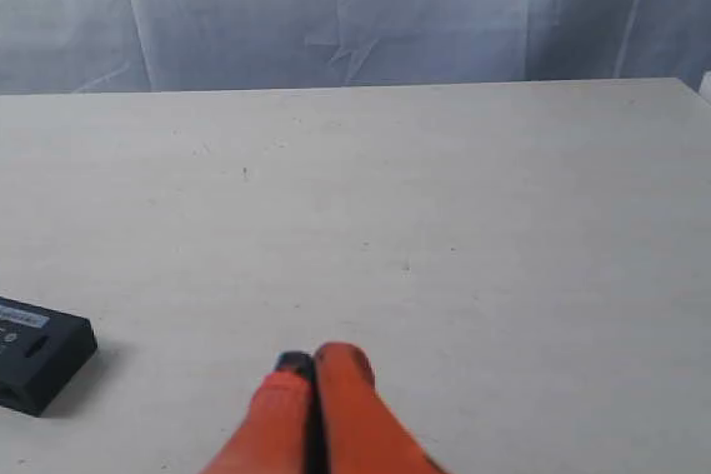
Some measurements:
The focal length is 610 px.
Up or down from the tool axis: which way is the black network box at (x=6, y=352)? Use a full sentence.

In the tool frame, the vertical direction toward the black network box at (x=6, y=352) is down.

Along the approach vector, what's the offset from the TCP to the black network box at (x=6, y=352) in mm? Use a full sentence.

The approach-axis offset between the TCP and the black network box is 188 mm.

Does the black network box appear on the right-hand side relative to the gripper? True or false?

false

